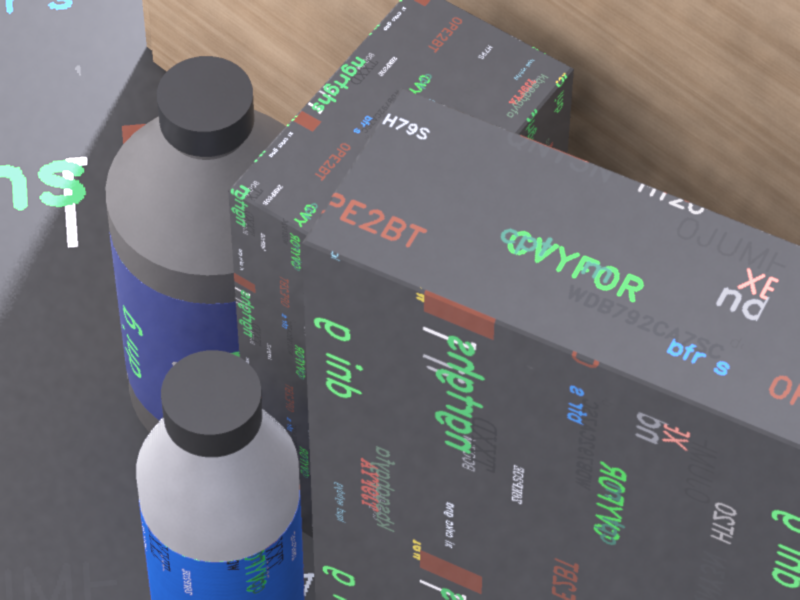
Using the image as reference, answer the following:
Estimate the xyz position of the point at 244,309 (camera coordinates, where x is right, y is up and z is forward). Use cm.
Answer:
(-4.9, -0.3, 101.0)

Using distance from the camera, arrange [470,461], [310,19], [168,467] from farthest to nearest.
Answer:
[310,19]
[168,467]
[470,461]

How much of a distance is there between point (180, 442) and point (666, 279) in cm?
21.2

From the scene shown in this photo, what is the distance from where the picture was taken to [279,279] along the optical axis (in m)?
0.982

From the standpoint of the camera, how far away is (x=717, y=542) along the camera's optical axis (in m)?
0.831

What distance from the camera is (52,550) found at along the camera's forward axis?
1.098 metres

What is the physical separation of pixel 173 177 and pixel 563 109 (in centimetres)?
12.5

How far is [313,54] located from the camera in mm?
1125

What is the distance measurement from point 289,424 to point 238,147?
96 millimetres

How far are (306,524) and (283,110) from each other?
16.3 cm

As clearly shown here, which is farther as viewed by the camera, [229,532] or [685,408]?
[229,532]

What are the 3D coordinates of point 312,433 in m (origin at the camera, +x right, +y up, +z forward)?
(-0.024, -0.037, 0.888)

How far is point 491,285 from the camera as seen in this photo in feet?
2.645

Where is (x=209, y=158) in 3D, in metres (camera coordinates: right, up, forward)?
(-0.060, 0.044, 1.010)

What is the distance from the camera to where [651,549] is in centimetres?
85.0

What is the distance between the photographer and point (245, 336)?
102.3cm

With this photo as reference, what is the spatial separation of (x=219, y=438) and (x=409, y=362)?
0.454ft

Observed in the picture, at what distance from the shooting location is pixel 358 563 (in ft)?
3.065

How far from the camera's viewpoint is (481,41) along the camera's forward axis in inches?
39.11

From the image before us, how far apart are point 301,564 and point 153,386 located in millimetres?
92

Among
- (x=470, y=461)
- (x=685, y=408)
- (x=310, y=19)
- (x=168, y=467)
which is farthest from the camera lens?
(x=310, y=19)

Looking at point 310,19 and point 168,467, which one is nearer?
point 168,467
